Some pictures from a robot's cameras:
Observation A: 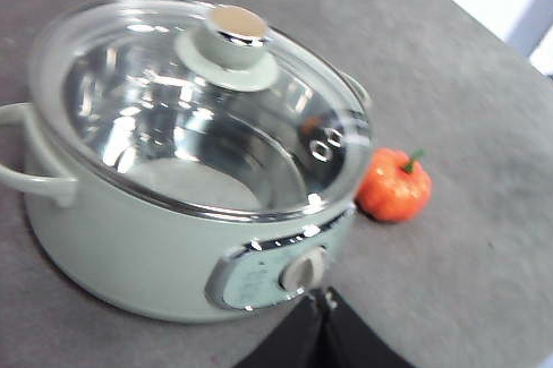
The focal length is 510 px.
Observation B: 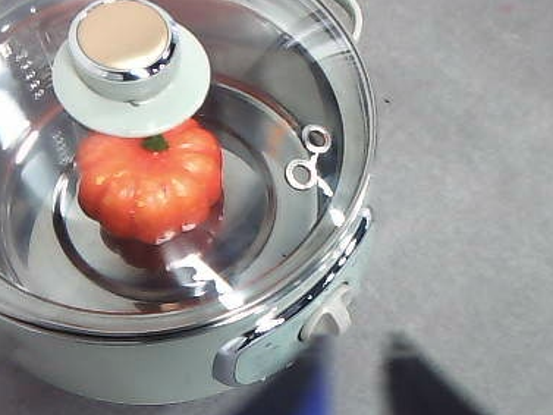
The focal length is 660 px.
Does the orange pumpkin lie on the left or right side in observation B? left
